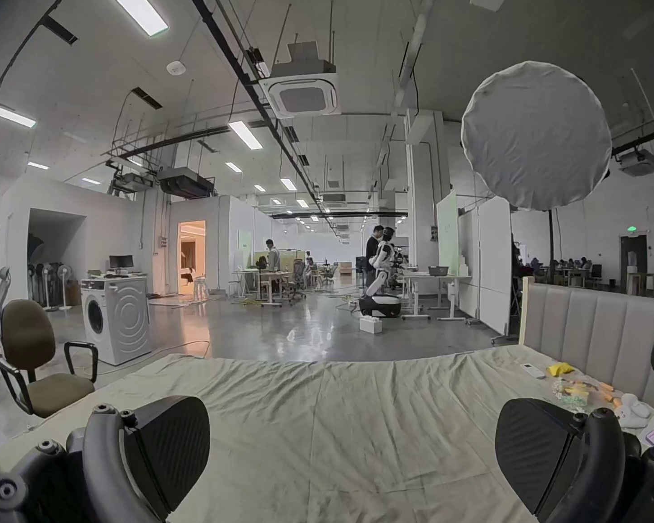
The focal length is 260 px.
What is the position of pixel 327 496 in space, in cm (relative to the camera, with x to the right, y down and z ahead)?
(-1.4, 47.1, 37.1)

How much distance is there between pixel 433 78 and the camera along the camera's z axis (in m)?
4.41

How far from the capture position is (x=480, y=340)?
8.371ft

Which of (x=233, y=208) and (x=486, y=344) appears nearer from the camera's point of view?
(x=486, y=344)

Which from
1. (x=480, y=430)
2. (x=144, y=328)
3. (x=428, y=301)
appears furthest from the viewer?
(x=428, y=301)

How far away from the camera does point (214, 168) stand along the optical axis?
7316 mm

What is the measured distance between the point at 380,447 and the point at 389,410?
0.621 ft

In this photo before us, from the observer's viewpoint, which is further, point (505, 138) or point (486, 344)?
point (486, 344)

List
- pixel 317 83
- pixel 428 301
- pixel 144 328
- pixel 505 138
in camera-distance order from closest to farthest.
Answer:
pixel 505 138 < pixel 144 328 < pixel 317 83 < pixel 428 301

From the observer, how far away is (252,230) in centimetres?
783.5

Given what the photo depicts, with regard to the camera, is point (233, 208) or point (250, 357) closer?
point (250, 357)

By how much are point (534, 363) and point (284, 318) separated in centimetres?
403.8

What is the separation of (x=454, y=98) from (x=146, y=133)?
8683mm

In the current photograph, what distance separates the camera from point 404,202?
7493 mm

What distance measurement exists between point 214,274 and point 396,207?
575.6 centimetres

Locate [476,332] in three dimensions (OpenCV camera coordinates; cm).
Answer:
(198.7, 94.5, 294.7)

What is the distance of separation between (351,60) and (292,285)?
545.7 centimetres

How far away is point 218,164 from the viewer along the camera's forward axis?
7353 mm

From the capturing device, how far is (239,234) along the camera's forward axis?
7.40 m

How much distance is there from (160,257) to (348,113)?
668.5 cm

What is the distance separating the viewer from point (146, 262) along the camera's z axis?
246.84 inches

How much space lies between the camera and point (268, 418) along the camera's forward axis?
0.68 m

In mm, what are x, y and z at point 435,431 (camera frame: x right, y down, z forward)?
(289, 469, 556)
